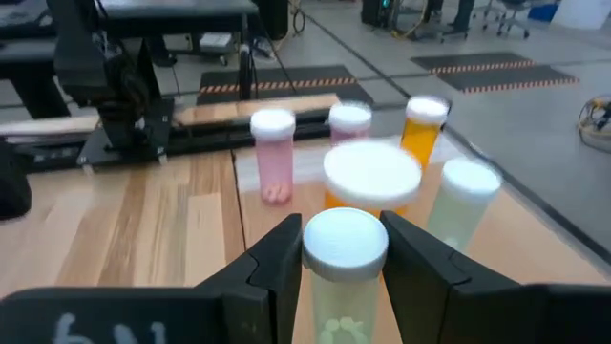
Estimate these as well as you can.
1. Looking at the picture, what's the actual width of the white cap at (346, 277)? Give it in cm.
~2.5 cm.
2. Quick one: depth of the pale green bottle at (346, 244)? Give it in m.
~0.092 m.
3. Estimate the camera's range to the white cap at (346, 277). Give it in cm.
~8.7 cm.
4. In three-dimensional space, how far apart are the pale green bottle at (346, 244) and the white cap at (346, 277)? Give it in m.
~0.010 m.
